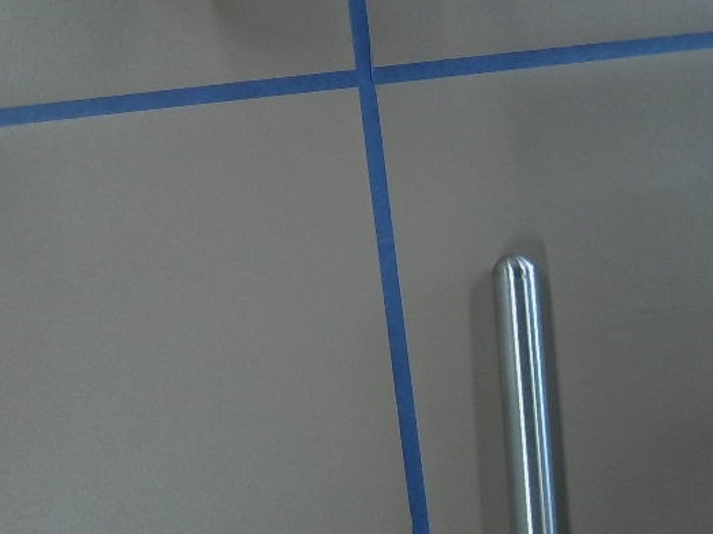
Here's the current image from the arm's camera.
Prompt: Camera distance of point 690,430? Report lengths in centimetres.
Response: 37.0 centimetres

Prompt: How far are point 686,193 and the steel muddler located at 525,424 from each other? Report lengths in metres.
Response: 0.163 metres

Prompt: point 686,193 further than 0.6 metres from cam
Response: no

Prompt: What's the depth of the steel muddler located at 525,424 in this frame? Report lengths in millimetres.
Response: 355 millimetres

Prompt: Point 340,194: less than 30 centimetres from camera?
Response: no

